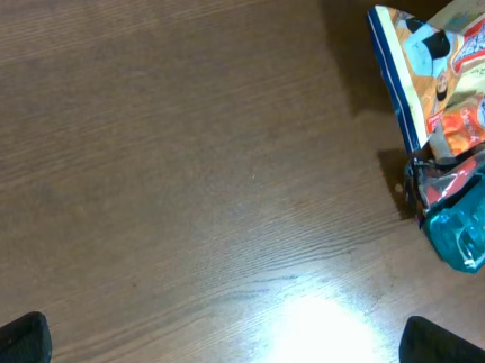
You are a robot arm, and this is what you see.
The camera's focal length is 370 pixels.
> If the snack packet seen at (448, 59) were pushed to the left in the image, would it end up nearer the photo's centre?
Yes.
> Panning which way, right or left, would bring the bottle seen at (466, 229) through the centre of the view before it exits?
Right.
